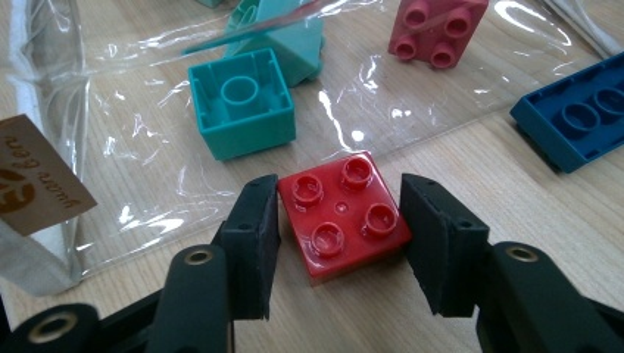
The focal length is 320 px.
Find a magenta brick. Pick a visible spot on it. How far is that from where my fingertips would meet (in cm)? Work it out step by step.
Where the fingertips would meet: pixel (336, 195), depth ~ 11.2 cm
Magenta brick: pixel (436, 24), depth ~ 12.6 cm
Ahead = object depth - fingertip depth = 12.6 - 11.2 = 1.4 cm
Right of the fingertips ~ 4.1 cm
Down from the fingertips ~ -6.7 cm
Total distance = sqrt(ahead**2 + right**2 + down**2) = sqrt(1.4**2 + 4.1**2 + (-6.7)**2) = 8.0 cm
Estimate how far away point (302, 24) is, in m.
0.126
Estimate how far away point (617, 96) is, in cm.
12.0
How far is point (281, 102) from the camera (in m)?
0.115
